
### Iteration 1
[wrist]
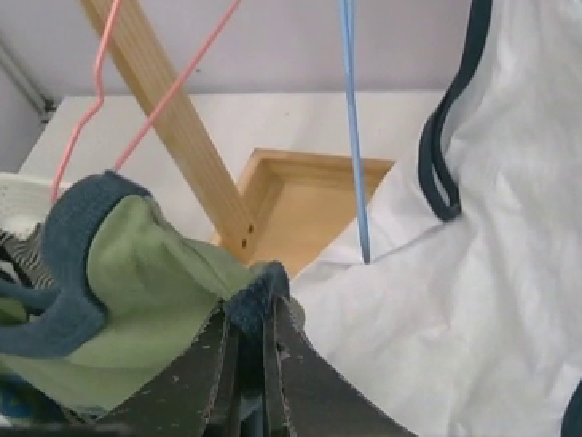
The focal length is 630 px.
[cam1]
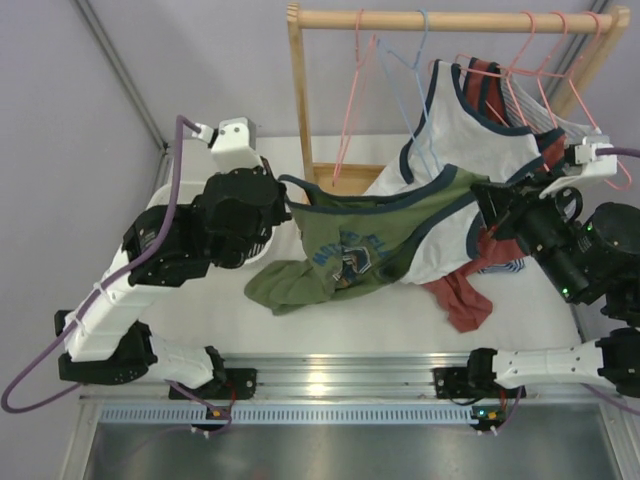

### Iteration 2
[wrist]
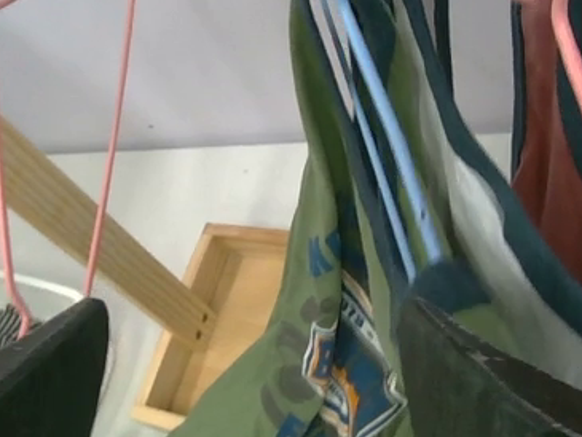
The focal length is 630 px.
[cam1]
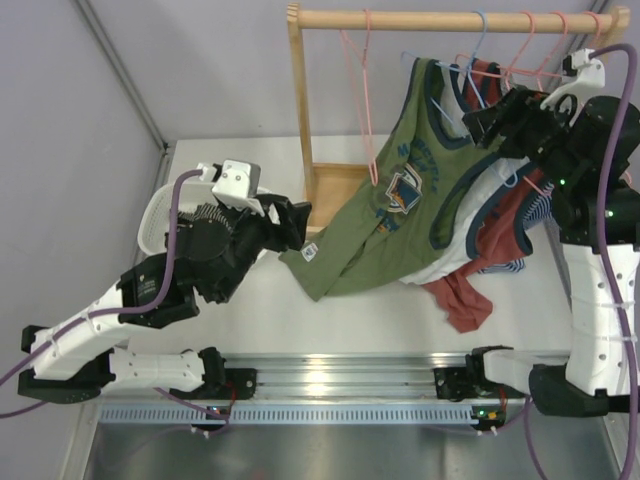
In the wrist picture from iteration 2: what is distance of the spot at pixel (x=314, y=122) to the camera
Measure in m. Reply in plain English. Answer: It's about 0.349 meters away.
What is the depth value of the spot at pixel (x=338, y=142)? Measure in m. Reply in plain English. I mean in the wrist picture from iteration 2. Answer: The depth is 0.355 meters.
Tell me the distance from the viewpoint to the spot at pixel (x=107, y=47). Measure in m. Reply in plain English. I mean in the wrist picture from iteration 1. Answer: Close to 0.503 meters.
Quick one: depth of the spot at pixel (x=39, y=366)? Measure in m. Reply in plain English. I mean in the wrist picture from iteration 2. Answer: The camera is 0.099 meters from the spot at pixel (x=39, y=366).
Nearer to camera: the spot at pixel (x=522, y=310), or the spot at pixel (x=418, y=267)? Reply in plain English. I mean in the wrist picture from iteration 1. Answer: The closer one is the spot at pixel (x=522, y=310).
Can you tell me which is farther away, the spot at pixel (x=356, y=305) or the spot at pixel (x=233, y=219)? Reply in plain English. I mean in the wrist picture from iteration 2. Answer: My answer is the spot at pixel (x=233, y=219).
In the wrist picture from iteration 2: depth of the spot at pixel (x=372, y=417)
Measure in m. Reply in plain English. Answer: The camera is 0.440 meters from the spot at pixel (x=372, y=417).
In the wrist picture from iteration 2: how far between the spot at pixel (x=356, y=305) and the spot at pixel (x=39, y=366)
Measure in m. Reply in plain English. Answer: It's about 0.369 meters.
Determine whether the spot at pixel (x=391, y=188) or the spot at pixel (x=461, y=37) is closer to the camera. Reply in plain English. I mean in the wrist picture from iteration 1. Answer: It looks like the spot at pixel (x=391, y=188) is nearer.
